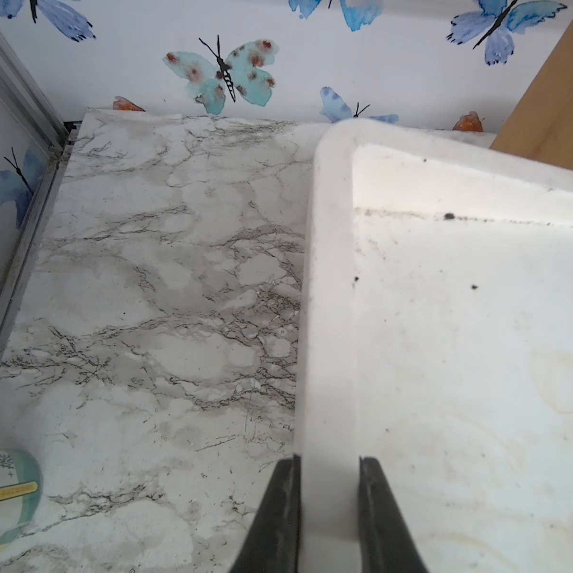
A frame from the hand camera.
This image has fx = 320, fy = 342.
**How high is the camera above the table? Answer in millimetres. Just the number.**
362

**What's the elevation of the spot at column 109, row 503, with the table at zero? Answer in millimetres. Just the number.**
0

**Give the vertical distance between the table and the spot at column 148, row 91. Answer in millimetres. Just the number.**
34

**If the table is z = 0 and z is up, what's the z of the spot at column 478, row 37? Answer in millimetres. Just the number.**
126

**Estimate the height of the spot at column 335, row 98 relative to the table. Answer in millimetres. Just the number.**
36

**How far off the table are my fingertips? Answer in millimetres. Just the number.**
255

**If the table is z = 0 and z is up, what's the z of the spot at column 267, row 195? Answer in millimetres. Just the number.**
0

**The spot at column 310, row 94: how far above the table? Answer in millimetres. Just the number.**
39

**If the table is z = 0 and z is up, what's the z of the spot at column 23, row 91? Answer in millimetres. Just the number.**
46

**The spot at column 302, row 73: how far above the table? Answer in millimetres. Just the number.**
69

